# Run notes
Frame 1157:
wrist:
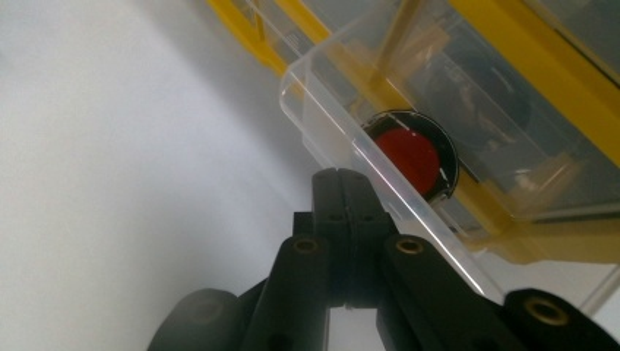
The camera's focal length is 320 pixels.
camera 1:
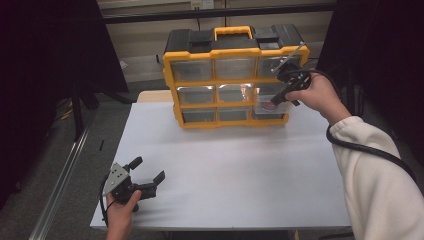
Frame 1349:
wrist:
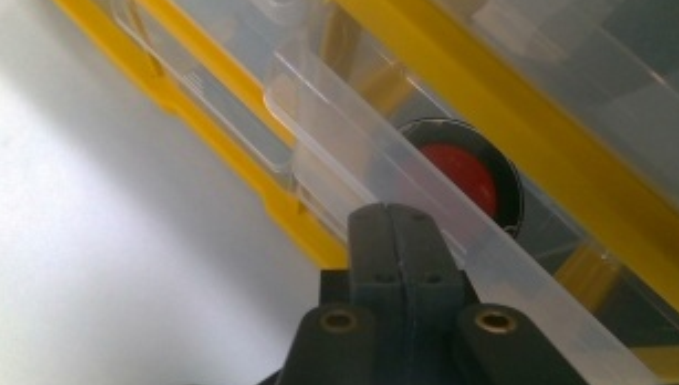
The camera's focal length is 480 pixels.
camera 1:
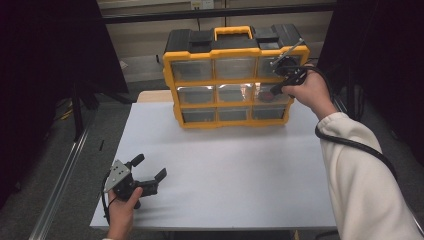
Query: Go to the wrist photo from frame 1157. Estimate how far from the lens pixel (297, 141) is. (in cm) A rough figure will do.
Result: Roughly 31 cm
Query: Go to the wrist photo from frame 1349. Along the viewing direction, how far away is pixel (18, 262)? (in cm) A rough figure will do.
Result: Roughly 27 cm
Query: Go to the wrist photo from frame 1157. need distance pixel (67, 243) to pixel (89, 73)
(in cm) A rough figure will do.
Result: Roughly 17 cm
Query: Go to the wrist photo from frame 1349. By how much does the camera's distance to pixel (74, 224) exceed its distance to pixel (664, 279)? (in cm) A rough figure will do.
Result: Roughly 19 cm
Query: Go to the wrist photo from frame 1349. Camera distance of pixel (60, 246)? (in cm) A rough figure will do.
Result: Roughly 28 cm
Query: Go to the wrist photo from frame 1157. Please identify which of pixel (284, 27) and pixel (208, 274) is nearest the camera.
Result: Pixel (284, 27)
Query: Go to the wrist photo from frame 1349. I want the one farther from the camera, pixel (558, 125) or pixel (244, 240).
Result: Pixel (244, 240)
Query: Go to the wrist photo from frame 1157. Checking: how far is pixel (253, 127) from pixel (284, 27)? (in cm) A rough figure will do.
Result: Roughly 11 cm
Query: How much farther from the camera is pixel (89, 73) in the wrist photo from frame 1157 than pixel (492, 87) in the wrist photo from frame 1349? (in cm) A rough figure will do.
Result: 22 cm
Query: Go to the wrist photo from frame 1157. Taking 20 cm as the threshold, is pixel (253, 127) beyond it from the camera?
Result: Yes
